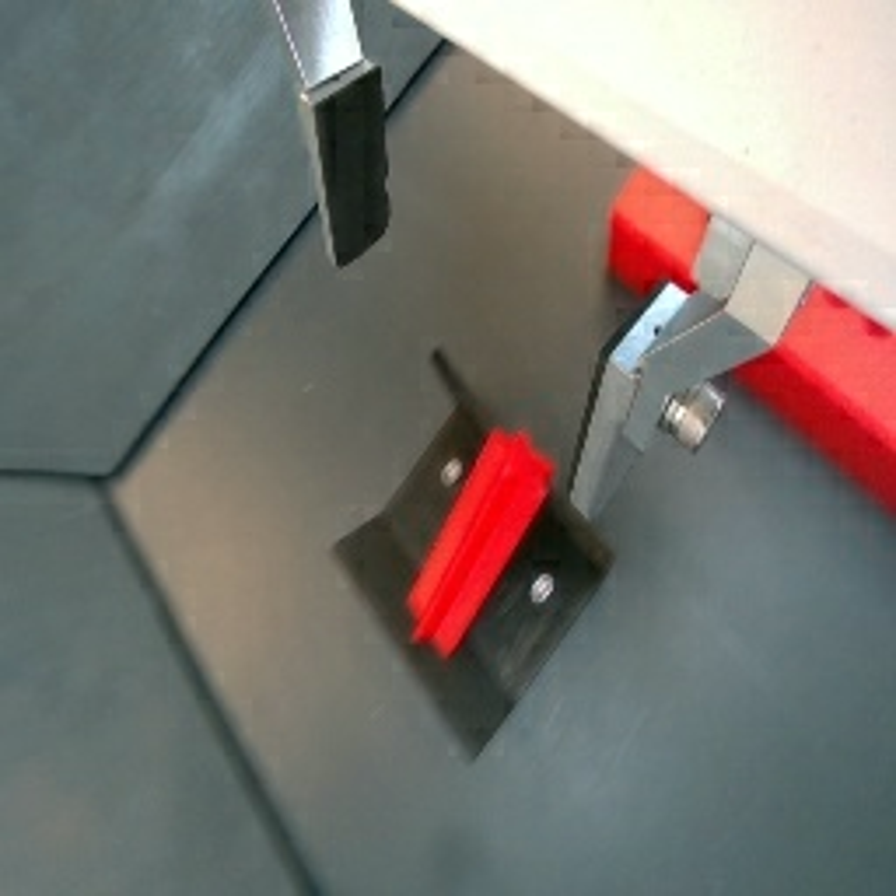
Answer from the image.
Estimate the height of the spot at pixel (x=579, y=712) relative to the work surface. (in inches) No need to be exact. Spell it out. zero inches
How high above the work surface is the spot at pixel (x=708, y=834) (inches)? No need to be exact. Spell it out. zero inches
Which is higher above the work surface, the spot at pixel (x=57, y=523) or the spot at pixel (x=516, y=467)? the spot at pixel (x=516, y=467)
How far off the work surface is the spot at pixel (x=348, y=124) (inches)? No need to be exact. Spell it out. nine inches
